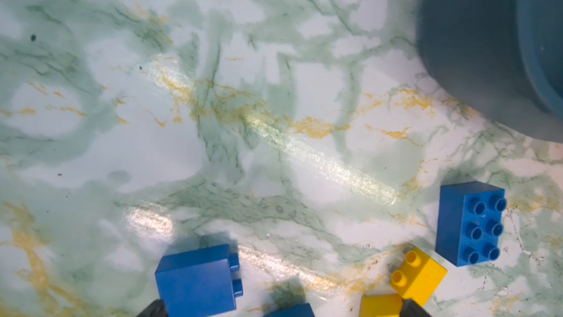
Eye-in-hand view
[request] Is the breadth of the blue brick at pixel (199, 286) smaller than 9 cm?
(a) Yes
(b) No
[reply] a
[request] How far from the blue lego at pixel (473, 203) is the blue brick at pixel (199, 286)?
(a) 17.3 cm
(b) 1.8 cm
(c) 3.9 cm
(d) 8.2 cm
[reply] a
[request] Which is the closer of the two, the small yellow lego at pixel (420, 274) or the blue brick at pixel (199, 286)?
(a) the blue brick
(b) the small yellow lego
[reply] a
